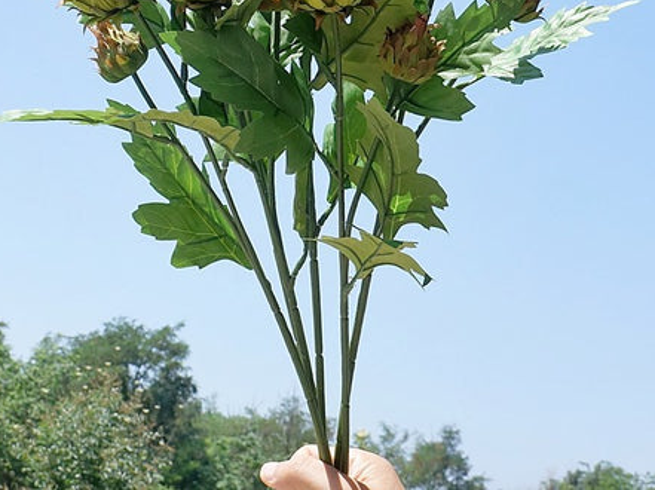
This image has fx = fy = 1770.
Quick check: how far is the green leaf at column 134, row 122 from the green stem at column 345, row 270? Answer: As the crow flies, the green leaf at column 134, row 122 to the green stem at column 345, row 270 is 0.18 metres.
